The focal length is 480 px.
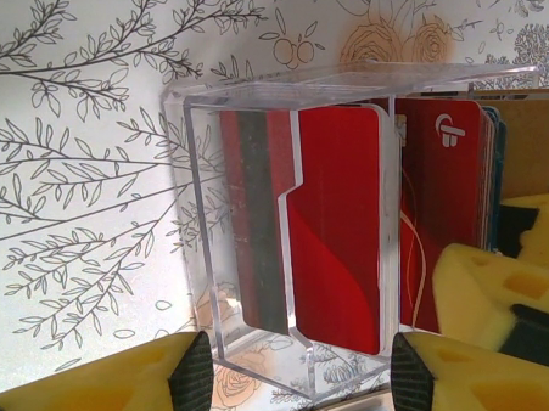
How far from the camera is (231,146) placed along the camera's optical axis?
16.5 cm

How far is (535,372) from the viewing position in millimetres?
70

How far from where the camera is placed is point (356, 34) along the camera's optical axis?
192 millimetres

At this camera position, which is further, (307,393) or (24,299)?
(307,393)

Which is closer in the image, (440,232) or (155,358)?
(155,358)

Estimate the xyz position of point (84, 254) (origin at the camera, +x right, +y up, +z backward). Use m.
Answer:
(-0.059, -0.015, -0.151)

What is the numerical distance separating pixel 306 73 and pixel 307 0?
27mm

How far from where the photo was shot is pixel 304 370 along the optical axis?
0.745 ft

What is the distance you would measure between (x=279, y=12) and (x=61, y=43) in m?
0.076

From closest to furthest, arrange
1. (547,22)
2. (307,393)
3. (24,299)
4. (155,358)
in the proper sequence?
(155,358) < (24,299) < (307,393) < (547,22)

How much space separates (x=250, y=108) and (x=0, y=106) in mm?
69

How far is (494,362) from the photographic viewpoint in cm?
7.3

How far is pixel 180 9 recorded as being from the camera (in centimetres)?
14.7

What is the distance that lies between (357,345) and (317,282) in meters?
0.026

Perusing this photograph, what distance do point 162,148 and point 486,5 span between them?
0.628 ft

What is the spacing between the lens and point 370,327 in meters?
0.159

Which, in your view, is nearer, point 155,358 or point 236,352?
point 155,358

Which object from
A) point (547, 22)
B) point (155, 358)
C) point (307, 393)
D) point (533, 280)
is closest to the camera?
point (155, 358)

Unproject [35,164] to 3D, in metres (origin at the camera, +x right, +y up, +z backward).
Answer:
(-0.067, 0.012, -0.136)

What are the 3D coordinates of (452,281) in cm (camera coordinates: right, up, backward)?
(5.1, -2.2, -13.5)

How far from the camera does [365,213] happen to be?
0.476 ft

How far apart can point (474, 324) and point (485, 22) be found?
0.616 feet

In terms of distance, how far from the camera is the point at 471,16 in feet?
0.771
